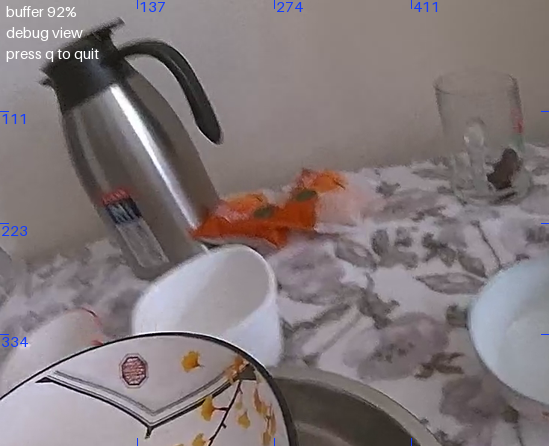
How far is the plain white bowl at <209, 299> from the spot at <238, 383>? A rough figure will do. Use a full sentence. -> From the plain white bowl at <209, 299> to the spot at <238, 383> it is 23 cm.
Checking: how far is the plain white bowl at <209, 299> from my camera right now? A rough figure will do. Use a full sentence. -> The estimated depth of the plain white bowl at <209, 299> from the camera is 37 cm.
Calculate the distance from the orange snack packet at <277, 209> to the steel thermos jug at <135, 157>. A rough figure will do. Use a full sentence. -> Measured point to point, the orange snack packet at <277, 209> and the steel thermos jug at <135, 157> are 15 cm apart.
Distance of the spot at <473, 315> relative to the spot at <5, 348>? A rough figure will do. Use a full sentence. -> The real-world distance between the spot at <5, 348> and the spot at <473, 315> is approximately 54 cm.
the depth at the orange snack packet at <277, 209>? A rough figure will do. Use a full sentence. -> From the lens, the orange snack packet at <277, 209> is about 46 cm away.
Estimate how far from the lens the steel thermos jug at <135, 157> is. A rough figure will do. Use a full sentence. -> The steel thermos jug at <135, 157> sits 44 cm from the camera.
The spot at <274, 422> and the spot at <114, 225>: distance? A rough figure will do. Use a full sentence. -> distance from the spot at <274, 422> to the spot at <114, 225> is roughly 38 cm
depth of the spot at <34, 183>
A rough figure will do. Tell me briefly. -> The spot at <34, 183> sits 65 cm from the camera.
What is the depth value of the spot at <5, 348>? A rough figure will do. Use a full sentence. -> The z-distance from the camera to the spot at <5, 348> is 50 cm.
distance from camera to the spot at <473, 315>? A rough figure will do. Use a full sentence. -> The distance from the camera to the spot at <473, 315> is 24 cm.
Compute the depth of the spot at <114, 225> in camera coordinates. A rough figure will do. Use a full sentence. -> From the lens, the spot at <114, 225> is about 47 cm away.
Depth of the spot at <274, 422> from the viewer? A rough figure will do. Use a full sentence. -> The spot at <274, 422> appears at a camera distance of 12 cm.
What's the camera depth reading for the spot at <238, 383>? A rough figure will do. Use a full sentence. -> The image puts the spot at <238, 383> at a depth of 15 cm.
